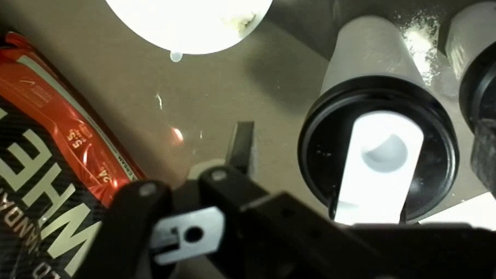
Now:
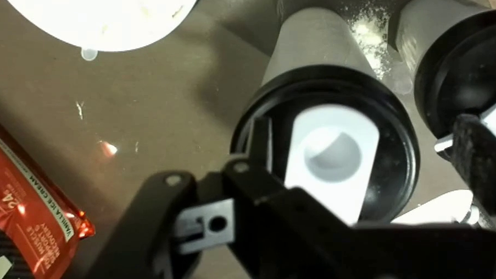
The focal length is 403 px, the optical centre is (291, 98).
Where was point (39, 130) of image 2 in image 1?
[126, 117]
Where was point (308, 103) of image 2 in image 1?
[364, 109]
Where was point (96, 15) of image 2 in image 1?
[183, 23]
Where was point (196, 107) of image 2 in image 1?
[259, 102]
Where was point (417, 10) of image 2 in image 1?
[466, 20]
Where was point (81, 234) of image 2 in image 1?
hidden
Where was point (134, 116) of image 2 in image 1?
[205, 108]
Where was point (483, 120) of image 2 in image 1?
out of view
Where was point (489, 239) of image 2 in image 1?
on the gripper
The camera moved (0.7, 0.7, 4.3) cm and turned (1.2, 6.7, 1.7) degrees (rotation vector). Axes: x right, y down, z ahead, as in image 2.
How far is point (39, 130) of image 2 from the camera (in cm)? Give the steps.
Match in image 1: (126, 117)
Lens distortion: small
Corrected for the turn = (126, 117) rotated by (-1.2, -6.7, -1.7) degrees = (68, 133)
Shift in x = 68 − 39 = 29 px
Pixels from centre = 68 − 291 = -223 px
Depth = (focal length × move right − pixels from centre × move ahead) ÷ shift = (403 × 0.7 − (-223) × 4.3) ÷ 29 = (282.1 − (-958.9)) ÷ 29 = 1241 ÷ 29 = 42.8 cm
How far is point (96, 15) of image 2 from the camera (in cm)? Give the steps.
Match in image 1: (183, 23)
Lens distortion: small
Corrected for the turn = (183, 23) rotated by (-1.2, -6.7, -1.7) degrees = (129, 33)
Shift in x = 129 − 96 = 33 px
Pixels from centre = 129 − 291 = -162 px
Depth = (focal length × move right − pixels from centre × move ahead) ÷ shift = (403 × 0.7 − (-162) × 4.3) ÷ 33 = (282.1 − (-696.6)) ÷ 33 = 978.7 ÷ 33 = 29.7 cm
